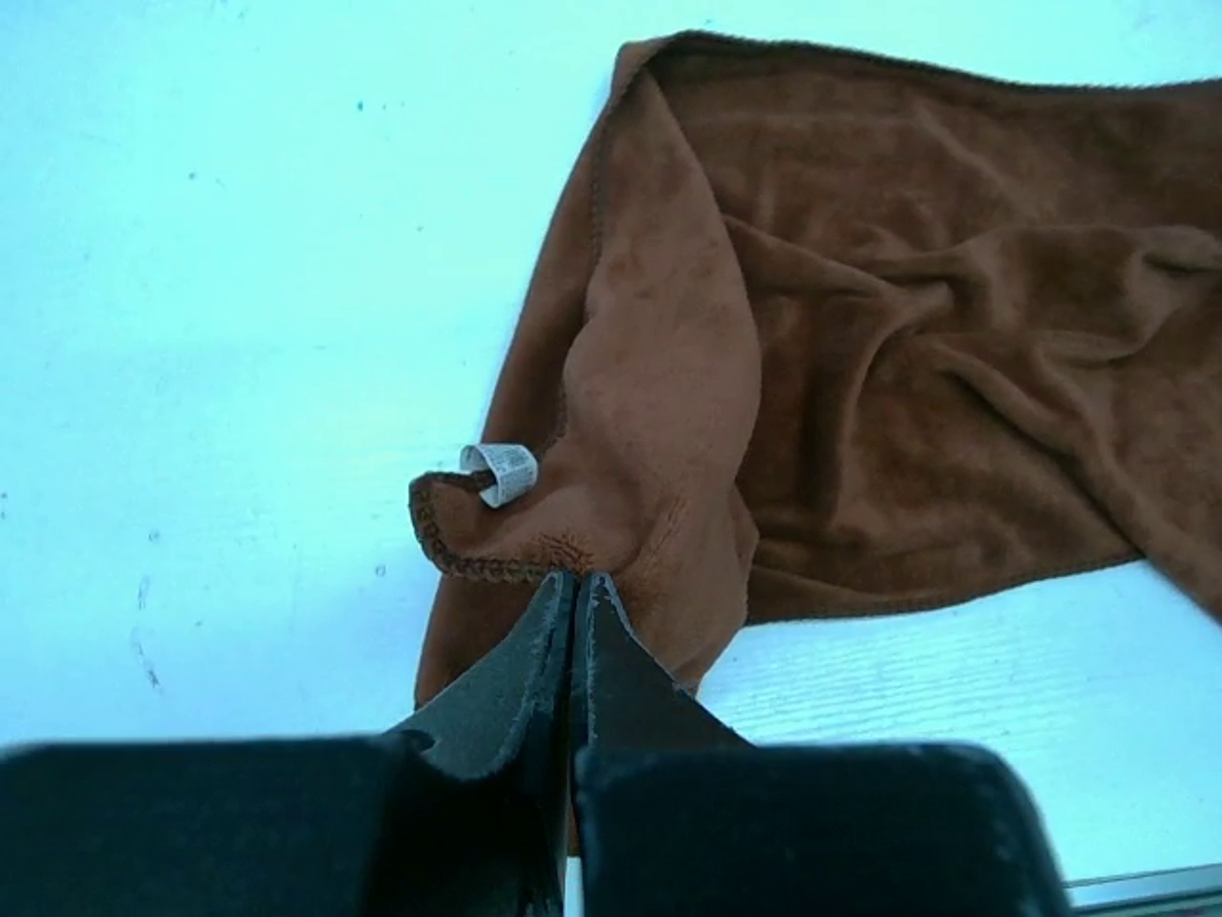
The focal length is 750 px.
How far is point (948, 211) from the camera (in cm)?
31.3
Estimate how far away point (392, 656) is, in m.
0.29
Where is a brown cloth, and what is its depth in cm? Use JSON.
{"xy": [867, 344], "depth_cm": 28.8}
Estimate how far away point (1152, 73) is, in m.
0.33
